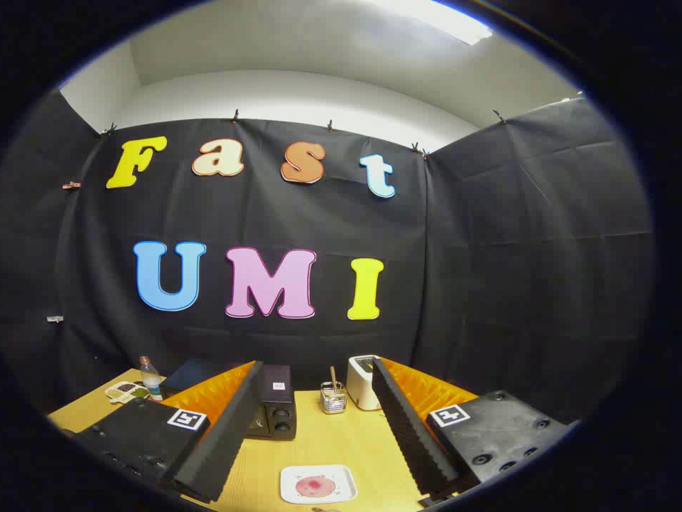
Question: Depth reading at the black toaster oven at (274, 411) (cm)? Answer in JSON.
Answer: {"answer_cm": 39.2}

Question: Depth reading at the spot at pixel (168, 294) (cm)? Answer in JSON.
Answer: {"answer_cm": 67.7}

Question: Depth reading at the spot at pixel (320, 306) (cm)? Answer in JSON.
Answer: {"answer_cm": 87.5}

Question: Depth reading at the spot at pixel (197, 136) (cm)? Answer in JSON.
Answer: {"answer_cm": 74.9}

Question: Depth reading at the spot at pixel (472, 385) (cm)? Answer in JSON.
Answer: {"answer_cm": 78.6}

Question: Depth reading at the spot at pixel (195, 287) (cm)? Answer in JSON.
Answer: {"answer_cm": 71.9}

